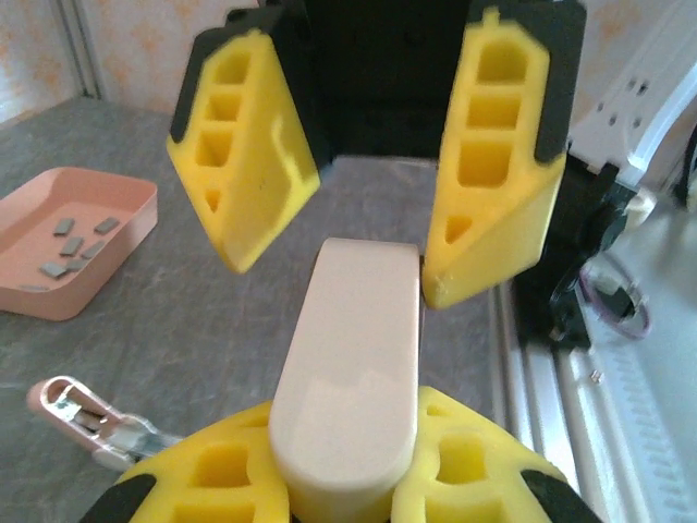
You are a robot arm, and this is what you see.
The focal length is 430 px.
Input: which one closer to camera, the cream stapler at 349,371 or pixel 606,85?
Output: cream stapler at 349,371
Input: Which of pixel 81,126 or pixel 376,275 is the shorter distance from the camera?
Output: pixel 376,275
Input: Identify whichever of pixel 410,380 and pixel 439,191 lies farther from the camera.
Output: pixel 439,191
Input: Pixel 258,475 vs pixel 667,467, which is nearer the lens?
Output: pixel 258,475
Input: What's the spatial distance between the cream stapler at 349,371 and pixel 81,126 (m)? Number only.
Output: 0.745
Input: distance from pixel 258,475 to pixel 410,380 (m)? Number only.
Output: 0.026
